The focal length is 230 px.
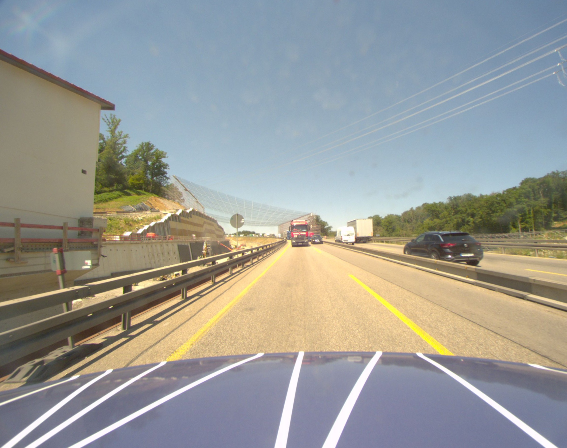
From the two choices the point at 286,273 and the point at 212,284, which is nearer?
the point at 212,284

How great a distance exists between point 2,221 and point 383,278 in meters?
13.4

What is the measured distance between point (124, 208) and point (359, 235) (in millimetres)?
75944

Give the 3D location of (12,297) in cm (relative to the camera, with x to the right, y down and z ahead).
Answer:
(-999, 275, 931)

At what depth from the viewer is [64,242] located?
996 centimetres

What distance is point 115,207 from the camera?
3014 inches

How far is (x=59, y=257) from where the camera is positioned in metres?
9.87

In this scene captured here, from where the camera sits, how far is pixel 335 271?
10015mm

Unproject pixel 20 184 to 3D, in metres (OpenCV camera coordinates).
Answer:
(-9.48, -1.38, 9.34)

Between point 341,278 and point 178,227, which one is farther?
point 178,227

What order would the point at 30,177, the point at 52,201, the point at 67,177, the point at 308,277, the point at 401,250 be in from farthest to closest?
the point at 401,250, the point at 67,177, the point at 52,201, the point at 30,177, the point at 308,277

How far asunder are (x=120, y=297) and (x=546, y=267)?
1402cm

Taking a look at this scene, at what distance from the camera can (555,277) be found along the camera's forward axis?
6670mm

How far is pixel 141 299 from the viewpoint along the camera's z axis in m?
4.17

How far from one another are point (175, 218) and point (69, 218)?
7553 centimetres

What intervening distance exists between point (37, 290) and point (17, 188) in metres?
4.09

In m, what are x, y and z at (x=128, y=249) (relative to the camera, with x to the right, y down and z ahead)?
(-30.21, 5.31, 48.15)

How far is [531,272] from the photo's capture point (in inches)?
298

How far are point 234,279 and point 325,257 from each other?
8.82m

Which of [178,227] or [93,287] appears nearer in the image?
[93,287]

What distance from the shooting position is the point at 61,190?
10798 mm

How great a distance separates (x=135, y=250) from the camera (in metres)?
50.1

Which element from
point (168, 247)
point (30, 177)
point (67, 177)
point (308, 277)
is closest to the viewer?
point (308, 277)
